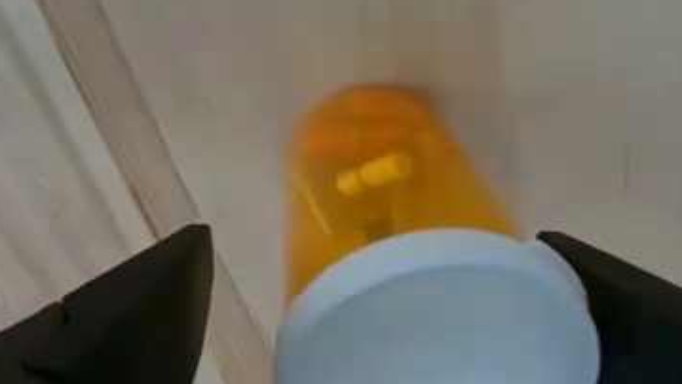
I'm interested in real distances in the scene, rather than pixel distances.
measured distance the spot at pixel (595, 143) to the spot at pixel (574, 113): 0.4 in
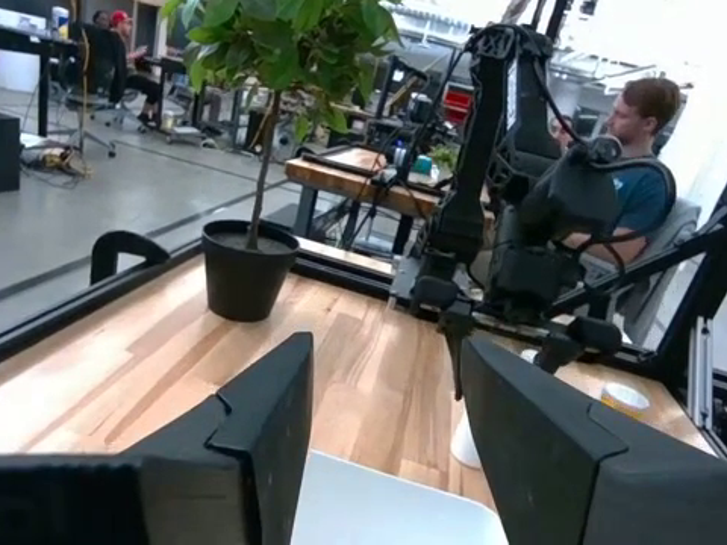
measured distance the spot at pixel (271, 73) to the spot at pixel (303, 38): 1.7 in
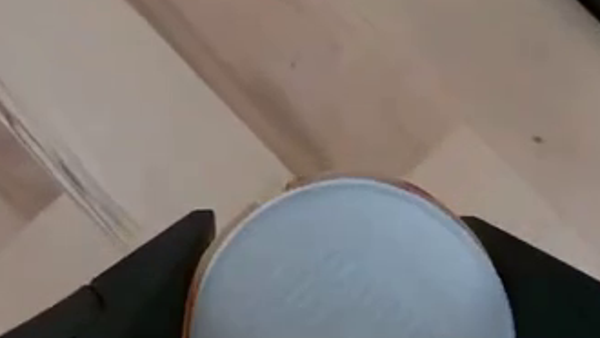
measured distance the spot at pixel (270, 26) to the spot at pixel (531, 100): 3.0 in
